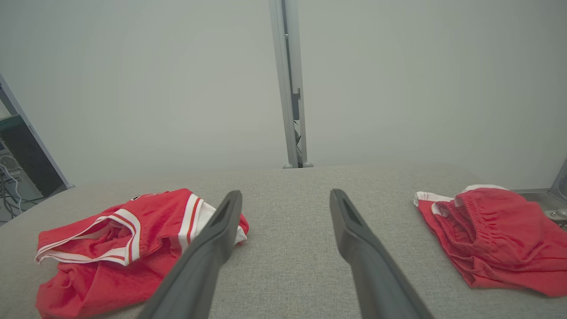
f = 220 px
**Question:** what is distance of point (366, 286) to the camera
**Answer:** The depth is 0.065 m.

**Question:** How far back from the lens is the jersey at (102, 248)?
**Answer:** It's about 0.275 m away.

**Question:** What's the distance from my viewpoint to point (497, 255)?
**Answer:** I'd estimate 0.218 m.

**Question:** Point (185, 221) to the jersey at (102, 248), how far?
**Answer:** Best guess: 0.129 m.

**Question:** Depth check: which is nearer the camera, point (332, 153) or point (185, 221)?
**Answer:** Point (185, 221) is closer.

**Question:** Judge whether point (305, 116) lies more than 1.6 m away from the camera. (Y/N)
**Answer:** N

